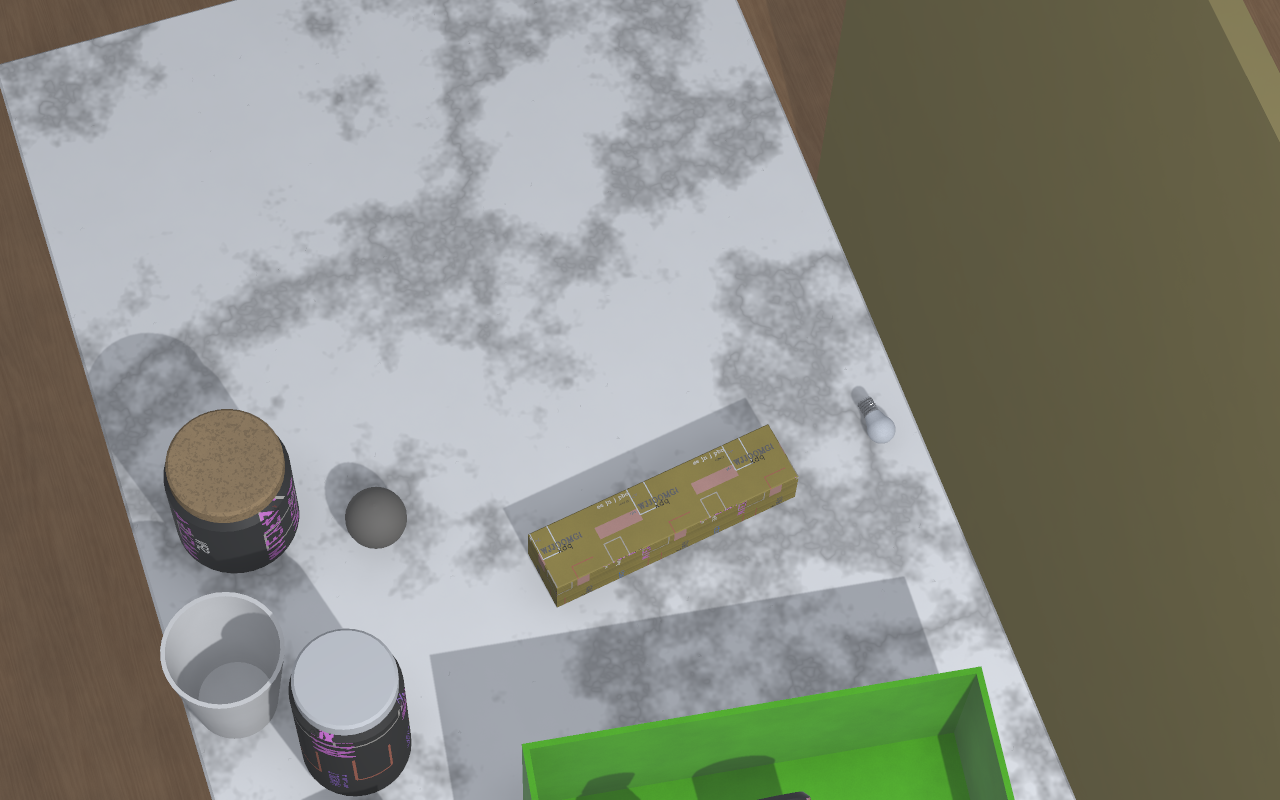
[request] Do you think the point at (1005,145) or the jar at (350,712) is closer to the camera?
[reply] the jar at (350,712)
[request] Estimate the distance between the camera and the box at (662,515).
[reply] around 203 cm
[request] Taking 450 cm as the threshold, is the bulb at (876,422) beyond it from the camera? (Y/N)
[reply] N
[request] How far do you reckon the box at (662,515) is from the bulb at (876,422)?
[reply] around 17 cm
